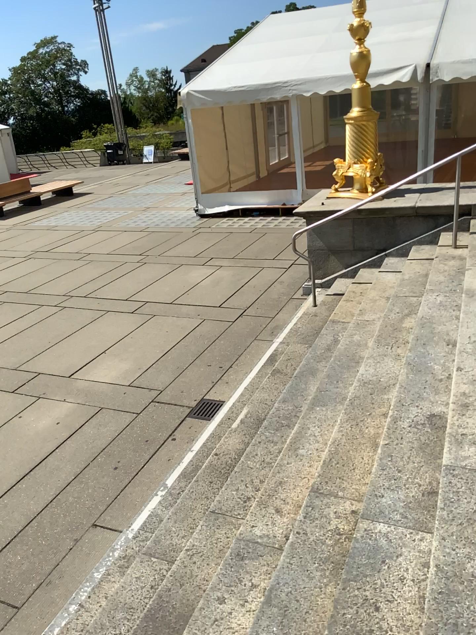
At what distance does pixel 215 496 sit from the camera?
307cm

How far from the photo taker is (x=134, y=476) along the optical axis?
12.6 ft

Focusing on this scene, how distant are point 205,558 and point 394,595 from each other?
1.03 meters

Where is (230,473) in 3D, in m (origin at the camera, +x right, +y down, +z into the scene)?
(-0.04, 1.01, 3.25)

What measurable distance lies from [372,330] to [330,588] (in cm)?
256

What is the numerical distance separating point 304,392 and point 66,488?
1.87 metres

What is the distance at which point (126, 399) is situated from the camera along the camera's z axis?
5.00 meters

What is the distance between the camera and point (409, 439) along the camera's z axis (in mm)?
2594

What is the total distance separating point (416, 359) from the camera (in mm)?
3400

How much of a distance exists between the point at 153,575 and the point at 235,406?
1769 mm

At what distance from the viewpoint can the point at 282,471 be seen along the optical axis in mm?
2965

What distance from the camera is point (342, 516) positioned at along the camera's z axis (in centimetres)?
237

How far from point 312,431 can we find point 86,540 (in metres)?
1.57

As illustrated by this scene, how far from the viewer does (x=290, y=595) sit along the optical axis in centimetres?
203

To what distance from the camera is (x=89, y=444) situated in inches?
171

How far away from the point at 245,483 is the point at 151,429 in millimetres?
1590

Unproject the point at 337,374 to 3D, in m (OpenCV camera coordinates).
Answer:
(0.73, 0.47, 3.84)

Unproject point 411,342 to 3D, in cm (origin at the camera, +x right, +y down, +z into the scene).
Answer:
(124, 23, 373)
